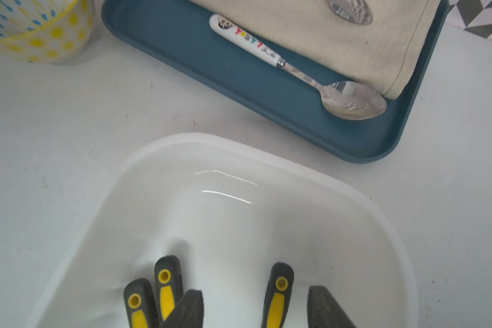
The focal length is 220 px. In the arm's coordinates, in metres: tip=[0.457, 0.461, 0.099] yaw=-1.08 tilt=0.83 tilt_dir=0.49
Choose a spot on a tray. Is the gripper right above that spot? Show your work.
Tray: pixel (150, 17)
Going straight down, the gripper lands at: (242, 278)
Gap right in the image ≈ -0.095 m
Gap up in the image ≈ 0.225 m
Image right, in the arm's axes = (cos(yaw), sin(yaw)) = (cos(-1.08), sin(-1.08)) = (0.471, -0.882)
Image up, in the arm's axes = (-sin(yaw), cos(yaw)) = (0.882, 0.471)
Move = gap right × image right + gap up × image up = -0.095 × (0.471, -0.882) + 0.225 × (0.882, 0.471) = (0.154, 0.190) m
New position = tip + move = (0.457, 0.461) + (0.154, 0.190) = (0.611, 0.651) m
Distance to move = √(0.154² + 0.190²) = 0.245 m
Lined up (within 0.02 m)? 0.245 ≥ 0.02, so no
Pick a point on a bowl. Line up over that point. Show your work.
Bowl: pixel (16, 6)
Going straight down, the gripper lands at: (242, 278)
Gap right in the image ≈ -0.228 m
Gap up in the image ≈ 0.229 m
Image right, in the arm's axes = (cos(yaw), sin(yaw)) = (cos(-1.08), sin(-1.08)) = (0.471, -0.882)
Image up, in the arm's axes = (-sin(yaw), cos(yaw)) = (0.882, 0.471)
Move = gap right × image right + gap up × image up = -0.228 × (0.471, -0.882) + 0.229 × (0.882, 0.471) = (0.095, 0.309) m
New position = tip + move = (0.457, 0.461) + (0.095, 0.309) = (0.552, 0.770) m
Distance to move = √(0.095² + 0.309²) = 0.323 m
Lined up before the move (within 0.02 m)? 0.323 ≥ 0.02, so no
